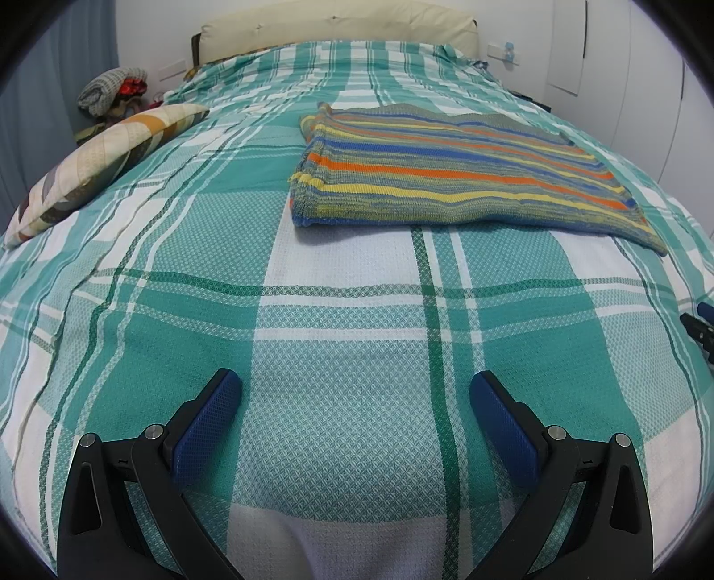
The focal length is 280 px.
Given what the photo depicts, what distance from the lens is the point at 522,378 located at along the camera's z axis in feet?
0.283

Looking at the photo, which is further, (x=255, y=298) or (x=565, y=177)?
(x=565, y=177)

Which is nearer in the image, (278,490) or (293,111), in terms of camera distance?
(278,490)

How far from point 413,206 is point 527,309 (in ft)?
0.263

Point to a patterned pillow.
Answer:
(103,165)

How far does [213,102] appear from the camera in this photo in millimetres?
696

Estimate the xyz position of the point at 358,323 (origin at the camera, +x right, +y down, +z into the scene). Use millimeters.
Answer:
(2, 11, 103)

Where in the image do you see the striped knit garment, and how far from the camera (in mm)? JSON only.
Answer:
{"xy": [454, 179], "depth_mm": 164}

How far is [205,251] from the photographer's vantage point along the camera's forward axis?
0.427 ft

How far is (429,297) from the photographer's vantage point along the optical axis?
0.371 ft

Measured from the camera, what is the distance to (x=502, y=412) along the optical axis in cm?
7.2

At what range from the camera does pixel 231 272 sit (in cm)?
12.0

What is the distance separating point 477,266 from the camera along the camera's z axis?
0.125m

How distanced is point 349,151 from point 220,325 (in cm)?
14.6

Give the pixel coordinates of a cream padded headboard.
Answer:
(340, 25)

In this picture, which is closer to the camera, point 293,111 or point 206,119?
point 293,111

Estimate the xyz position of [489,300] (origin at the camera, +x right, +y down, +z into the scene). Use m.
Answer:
(0.060, 0.002, 0.111)

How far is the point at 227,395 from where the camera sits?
3.27 inches

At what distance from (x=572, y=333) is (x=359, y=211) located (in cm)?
12.1

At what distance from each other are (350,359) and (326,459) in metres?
0.035
